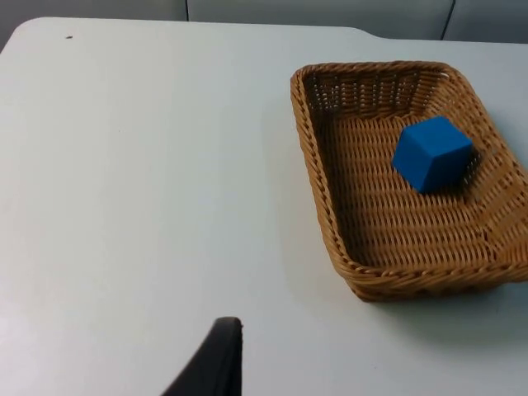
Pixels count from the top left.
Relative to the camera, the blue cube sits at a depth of four hundred ninety-five millimetres.
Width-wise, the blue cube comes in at seventy-nine millimetres.
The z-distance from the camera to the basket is four hundred ninety-three millimetres.
